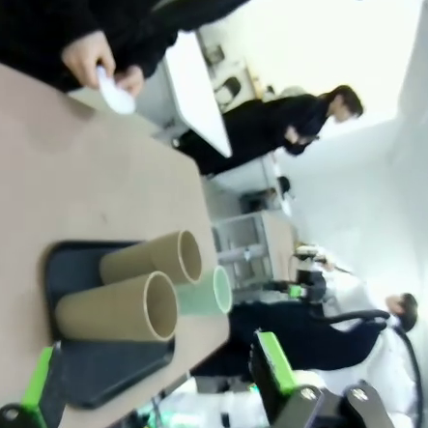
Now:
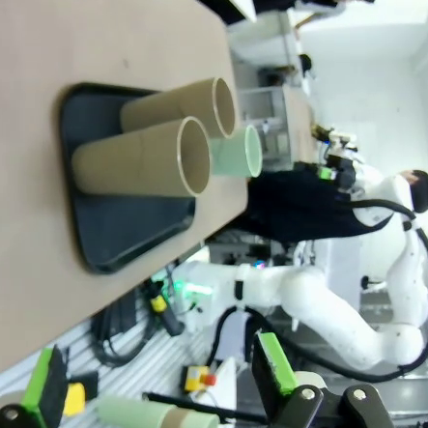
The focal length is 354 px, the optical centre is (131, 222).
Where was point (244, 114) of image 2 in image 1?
[229, 242]
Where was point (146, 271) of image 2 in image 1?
[129, 405]
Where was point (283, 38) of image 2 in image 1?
[262, 163]
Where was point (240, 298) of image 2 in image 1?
[227, 424]
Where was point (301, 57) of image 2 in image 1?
[280, 179]
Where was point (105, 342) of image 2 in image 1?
out of view
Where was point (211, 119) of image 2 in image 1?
[177, 268]
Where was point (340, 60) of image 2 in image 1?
[318, 175]
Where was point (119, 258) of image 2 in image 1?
[102, 395]
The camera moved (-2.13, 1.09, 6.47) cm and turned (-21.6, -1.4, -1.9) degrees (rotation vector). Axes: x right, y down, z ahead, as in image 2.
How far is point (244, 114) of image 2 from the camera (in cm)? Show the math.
Match in image 1: (229, 242)
Lens distortion: too large to triangulate
Estimated depth ≈ 396.8 cm
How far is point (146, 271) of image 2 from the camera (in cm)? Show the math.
Match in image 1: (129, 405)
Lens distortion: too large to triangulate
Estimated depth ≈ 58.0 cm
